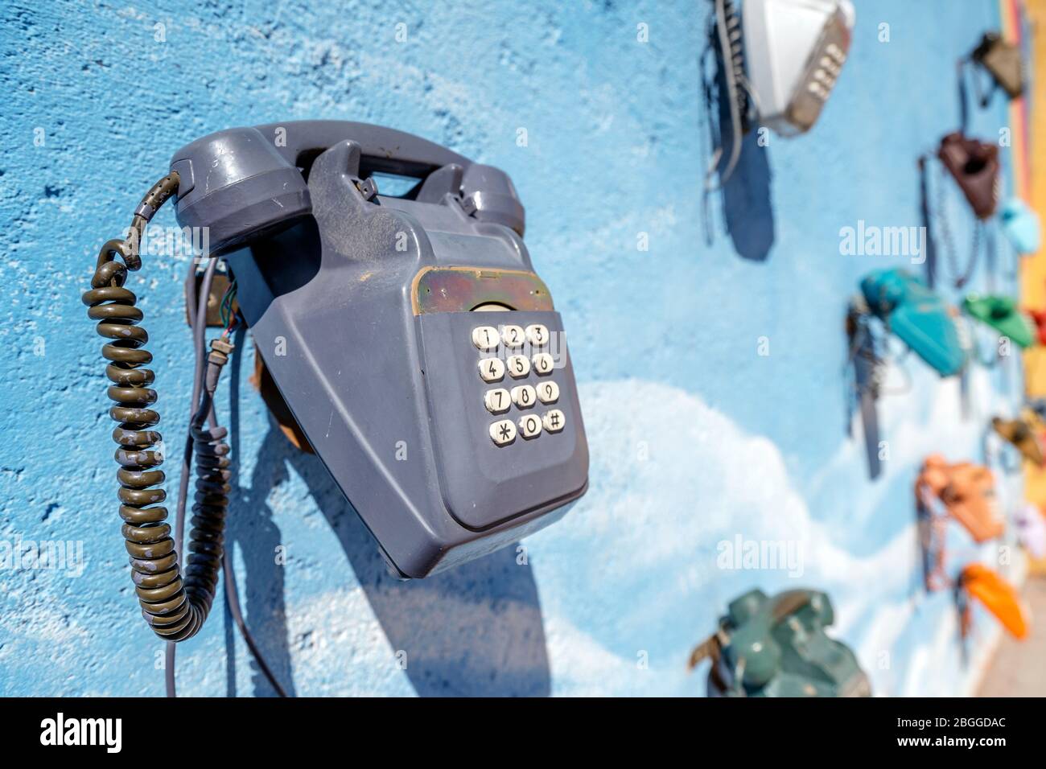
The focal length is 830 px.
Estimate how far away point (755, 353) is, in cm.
91.4
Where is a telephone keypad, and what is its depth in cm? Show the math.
Pixel: (521, 390)
Edge pixels: (505, 326), (532, 438)
Span in pixels = sqrt((532 - 505)^2 + (438 - 326)^2) = 115 px
Real span: about 6.1 cm
Distance = focal length * real span / span in pixels = 830 * 6.1 / 115 = 44.0 cm
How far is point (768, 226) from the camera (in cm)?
92.6
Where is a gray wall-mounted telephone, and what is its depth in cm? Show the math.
Pixel: (400, 329)
Edge pixels: (265, 128), (529, 532)
Span in pixels = sqrt((529 - 265)^2 + (532 - 128)^2) = 483 px
Real span: about 24.7 cm
Distance = focal length * real span / span in pixels = 830 * 24.7 / 483 = 42.4 cm
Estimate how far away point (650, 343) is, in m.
0.770
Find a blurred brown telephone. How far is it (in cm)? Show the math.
Pixel: (973, 170)
Edge pixels: (954, 132), (994, 212)
Span in pixels = sqrt((994 - 954)^2 + (212 - 132)^2) = 89 px
Real span: about 14.9 cm
Distance = focal length * real span / span in pixels = 830 * 14.9 / 89 = 139.0 cm
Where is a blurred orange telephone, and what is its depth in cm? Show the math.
Pixel: (963, 495)
Edge pixels: (926, 459), (1002, 529)
Span in pixels = sqrt((1002 - 926)^2 + (529 - 459)^2) = 103 px
Real span: about 16.2 cm
Distance = focal length * real span / span in pixels = 830 * 16.2 / 103 = 130.5 cm
